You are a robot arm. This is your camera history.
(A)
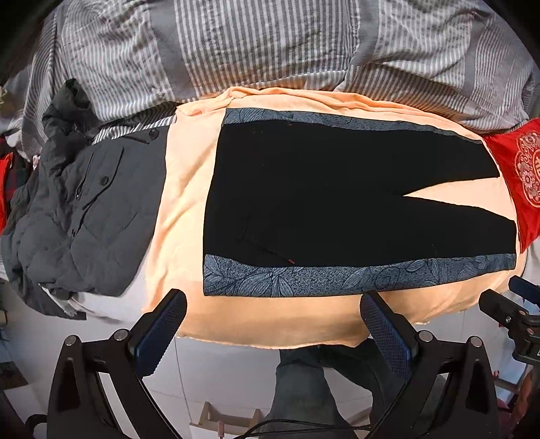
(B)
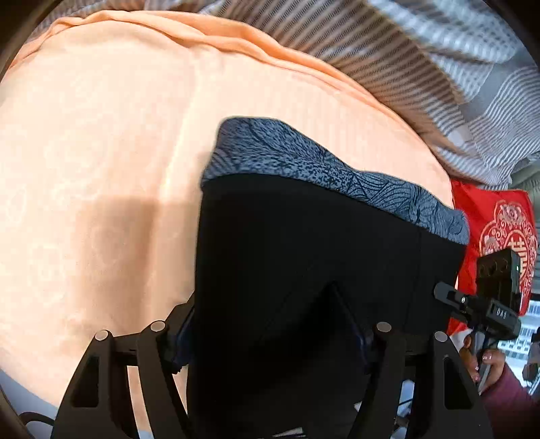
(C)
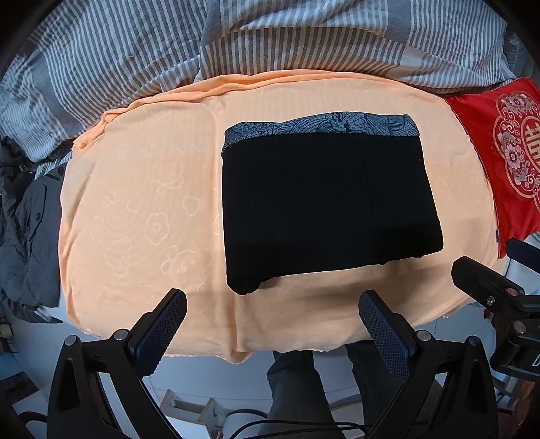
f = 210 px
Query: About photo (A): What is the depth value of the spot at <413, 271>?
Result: 0.286 m
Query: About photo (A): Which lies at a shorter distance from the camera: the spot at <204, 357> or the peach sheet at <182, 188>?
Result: the peach sheet at <182, 188>
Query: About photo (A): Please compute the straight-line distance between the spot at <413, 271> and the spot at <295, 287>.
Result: 0.210 m
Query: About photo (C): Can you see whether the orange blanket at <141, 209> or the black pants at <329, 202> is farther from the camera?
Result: the orange blanket
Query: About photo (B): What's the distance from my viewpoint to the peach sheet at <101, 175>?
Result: 0.122 m
